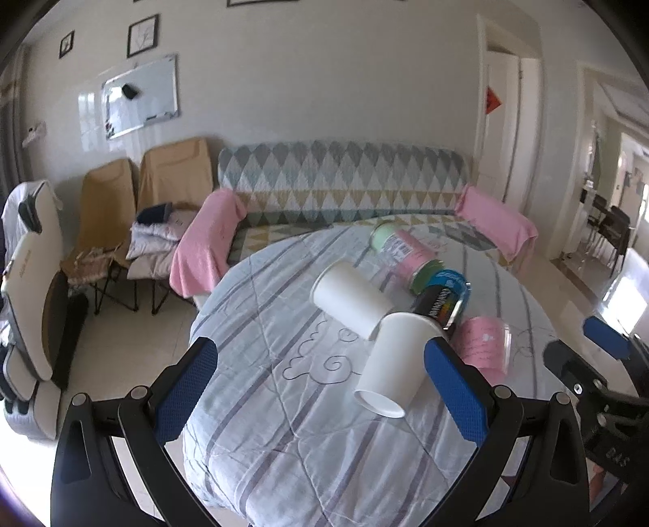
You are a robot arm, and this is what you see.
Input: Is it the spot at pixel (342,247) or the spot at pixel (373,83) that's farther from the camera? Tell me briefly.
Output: The spot at pixel (373,83) is the farther one.
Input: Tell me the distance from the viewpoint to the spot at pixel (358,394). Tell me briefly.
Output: I'd say 21.6 centimetres.
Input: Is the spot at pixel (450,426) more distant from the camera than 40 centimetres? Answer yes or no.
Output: No.
